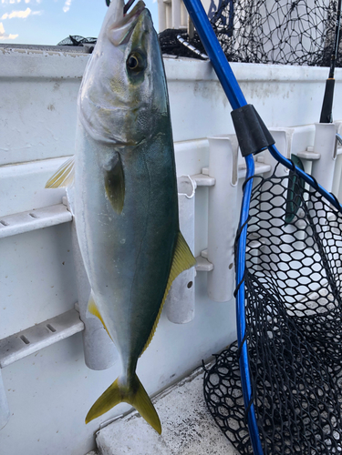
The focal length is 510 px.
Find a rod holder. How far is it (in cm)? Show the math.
Pixel: (92, 324)
Endpoints: (68, 193), (103, 368)
Span in the image = √((103 − 68)² + (368 − 193)²) = 178 px
True span ≈ 26.0 cm
Distance = focal length × true span / span in the image = 510 × 26.0 / 178 = 74.5 cm
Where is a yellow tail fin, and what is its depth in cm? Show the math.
Pixel: (129, 398)
Endpoints: (98, 398), (153, 406)
Span in the image = √((153 − 98)² + (406 − 398)²) = 56 px
True span ≈ 6.7 cm
Distance = focal length × true span / span in the image = 510 × 6.7 / 56 = 61.0 cm
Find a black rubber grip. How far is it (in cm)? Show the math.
Pixel: (251, 130)
Endpoints: (240, 107), (260, 151)
Span in the image = √((260 − 240)² + (151 − 107)²) = 48 px
True span ≈ 7.5 cm
Distance = focal length × true span / span in the image = 510 × 7.5 / 48 = 79.7 cm
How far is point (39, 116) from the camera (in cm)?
69.2
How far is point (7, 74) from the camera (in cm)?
65.3
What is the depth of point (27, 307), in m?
0.727
